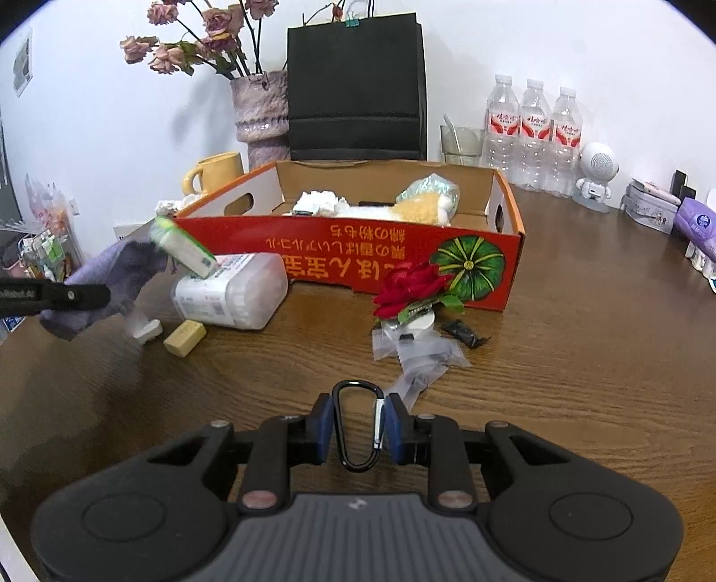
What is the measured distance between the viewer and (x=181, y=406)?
0.652 ft

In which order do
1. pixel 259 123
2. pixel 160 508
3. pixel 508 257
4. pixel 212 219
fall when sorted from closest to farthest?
pixel 160 508, pixel 508 257, pixel 212 219, pixel 259 123

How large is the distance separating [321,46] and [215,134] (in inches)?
16.45

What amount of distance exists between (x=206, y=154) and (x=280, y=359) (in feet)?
2.667

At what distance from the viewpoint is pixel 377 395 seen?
199mm

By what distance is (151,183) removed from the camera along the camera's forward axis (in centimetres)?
88.0

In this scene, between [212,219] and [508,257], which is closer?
[508,257]

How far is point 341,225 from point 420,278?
0.076m

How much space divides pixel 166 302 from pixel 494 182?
41.0 centimetres

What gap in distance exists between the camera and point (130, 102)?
0.699 m

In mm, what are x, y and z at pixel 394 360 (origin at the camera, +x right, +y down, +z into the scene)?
(24, 26, 226)

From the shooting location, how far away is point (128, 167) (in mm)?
862

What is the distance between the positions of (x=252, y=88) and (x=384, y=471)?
678 millimetres

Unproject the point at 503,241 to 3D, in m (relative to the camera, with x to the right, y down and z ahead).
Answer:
(0.104, -0.058, 0.219)

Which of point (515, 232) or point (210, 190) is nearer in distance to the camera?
point (515, 232)

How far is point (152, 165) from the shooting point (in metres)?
0.835

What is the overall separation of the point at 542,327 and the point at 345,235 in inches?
6.91

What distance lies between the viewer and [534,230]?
1.298 ft

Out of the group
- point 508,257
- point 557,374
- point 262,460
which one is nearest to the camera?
point 262,460

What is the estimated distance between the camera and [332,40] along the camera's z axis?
434 mm

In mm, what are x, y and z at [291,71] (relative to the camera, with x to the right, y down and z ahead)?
(-126, -468, 483)

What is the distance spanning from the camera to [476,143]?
1.765ft
